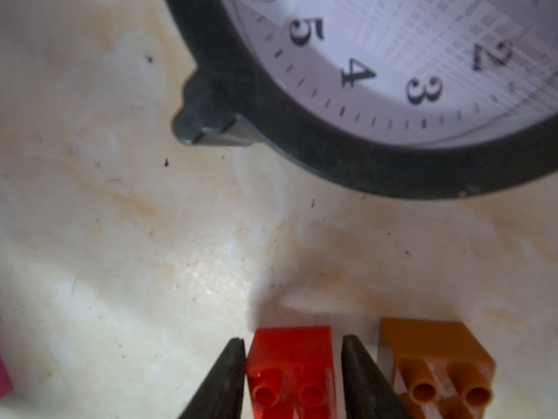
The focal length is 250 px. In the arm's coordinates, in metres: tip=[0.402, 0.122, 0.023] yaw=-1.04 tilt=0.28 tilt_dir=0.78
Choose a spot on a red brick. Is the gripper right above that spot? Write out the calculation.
Red brick: at (293, 383)
Spot straight below the gripper: (290, 360)
Error right in the image ~ 0.002 m
Error up in the image ~ -0.001 m
Image right, in the arm's axes = (cos(yaw), sin(yaw)) = (cos(-1.04), sin(-1.04)) = (0.506, -0.862)
Image up, in the arm's axes = (-sin(yaw), cos(yaw)) = (0.862, 0.506)
Move = error right * image right + error up * image up = 0.002 * (0.506, -0.862) + (-0.001) * (0.862, 0.506) = (0.000, -0.002) m
Target = tip + move = (0.402, 0.122) + (0.000, -0.002) = (0.402, 0.120) m
Length of the move = sqrt(0.000**2 + (-0.002)**2) = 0.002 m
Lined up (within 0.02 m)? 0.002 < 0.02, so yes
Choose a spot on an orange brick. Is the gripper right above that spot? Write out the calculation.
Orange brick: at (436, 357)
Spot straight below the gripper: (290, 360)
Error right in the image ~ 0.048 m
Error up in the image ~ 0.011 m
Image right, in the arm's axes = (cos(yaw), sin(yaw)) = (cos(-1.04), sin(-1.04)) = (0.506, -0.862)
Image up, in the arm's axes = (-sin(yaw), cos(yaw)) = (0.862, 0.506)
Move = error right * image right + error up * image up = 0.048 * (0.506, -0.862) + 0.011 * (0.862, 0.506) = (0.034, -0.036) m
Target = tip + move = (0.402, 0.122) + (0.034, -0.036) = (0.436, 0.086) m
Length of the move = sqrt(0.034**2 + (-0.036)**2) = 0.050 m
Lined up (within 0.02 m)? 0.050 >= 0.02, so no
